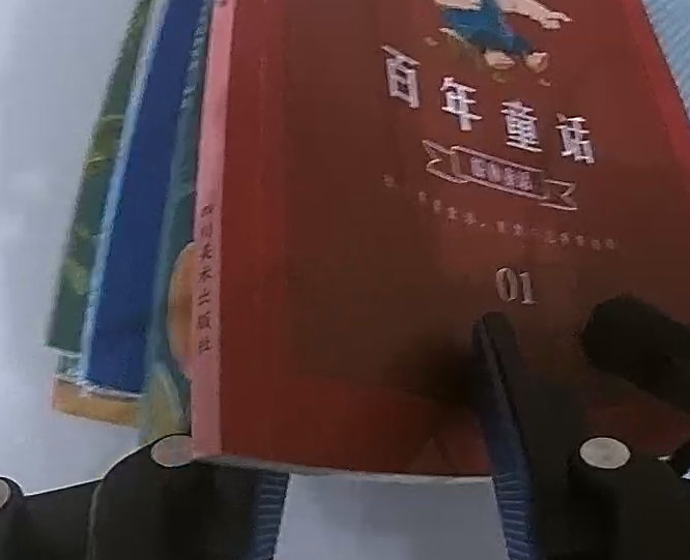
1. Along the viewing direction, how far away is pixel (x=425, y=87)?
15.6 centimeters
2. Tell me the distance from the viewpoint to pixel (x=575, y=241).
15.8 centimeters
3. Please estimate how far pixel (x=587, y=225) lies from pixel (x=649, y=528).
10.6 centimeters
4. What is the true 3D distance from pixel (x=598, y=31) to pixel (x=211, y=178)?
15.9 centimeters
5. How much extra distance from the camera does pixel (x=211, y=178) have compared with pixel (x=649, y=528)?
4.0 centimeters
